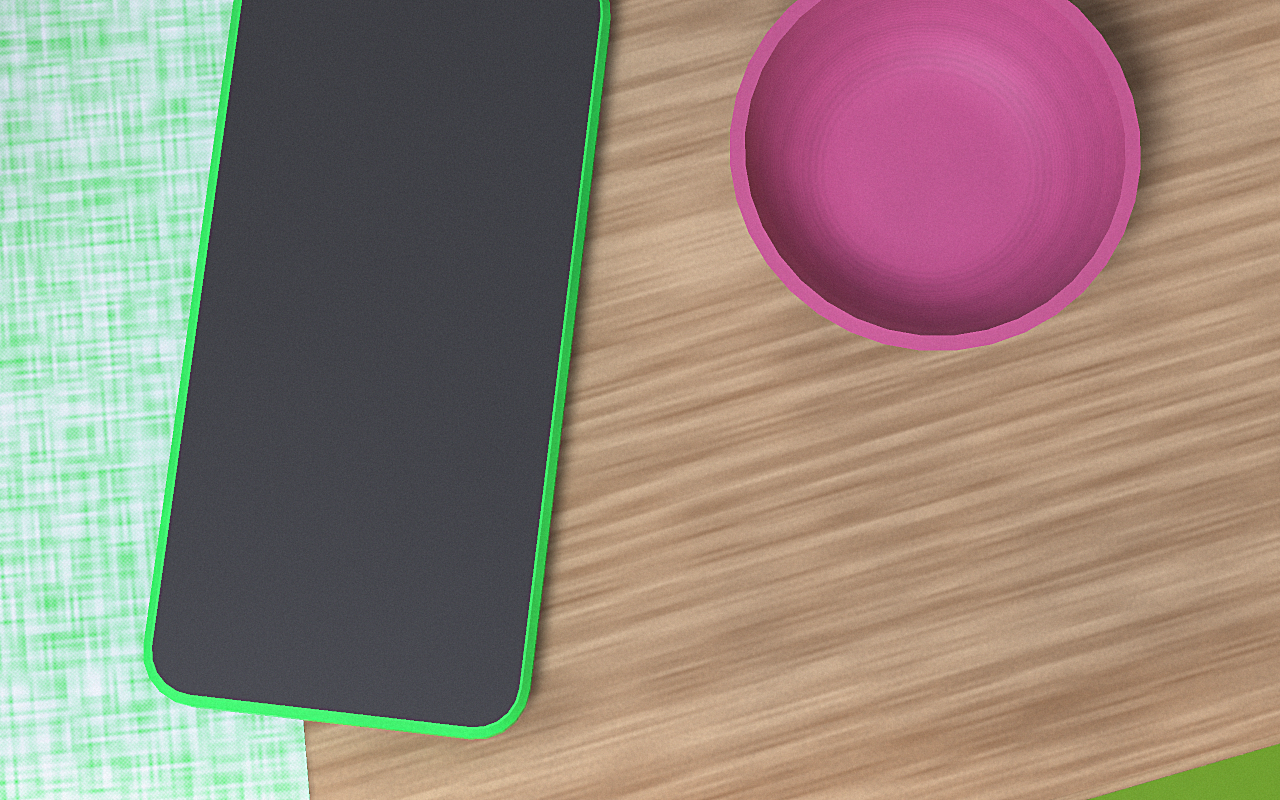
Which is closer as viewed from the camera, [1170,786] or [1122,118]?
[1122,118]

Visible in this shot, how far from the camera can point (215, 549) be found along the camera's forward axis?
25.48 inches

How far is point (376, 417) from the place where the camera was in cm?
65.2

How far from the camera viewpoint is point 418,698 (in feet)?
2.11

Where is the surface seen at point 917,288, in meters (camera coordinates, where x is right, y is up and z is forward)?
(0.056, 0.022, 0.660)

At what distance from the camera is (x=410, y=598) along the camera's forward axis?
0.65 m

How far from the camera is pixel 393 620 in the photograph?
0.65 metres

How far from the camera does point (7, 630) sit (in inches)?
25.70

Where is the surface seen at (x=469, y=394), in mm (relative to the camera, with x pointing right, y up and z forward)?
(-34, 1, 652)

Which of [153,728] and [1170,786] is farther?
[1170,786]

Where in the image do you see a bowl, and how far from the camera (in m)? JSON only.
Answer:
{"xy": [935, 163], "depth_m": 0.665}

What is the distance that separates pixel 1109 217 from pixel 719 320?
3.18 inches

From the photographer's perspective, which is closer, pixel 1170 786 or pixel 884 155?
pixel 884 155

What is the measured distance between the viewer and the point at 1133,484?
0.66 metres

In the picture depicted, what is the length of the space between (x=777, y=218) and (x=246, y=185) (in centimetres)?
10.6

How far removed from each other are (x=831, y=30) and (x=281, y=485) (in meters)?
0.14

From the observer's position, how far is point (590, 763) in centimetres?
64.9

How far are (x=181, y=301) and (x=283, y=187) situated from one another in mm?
31
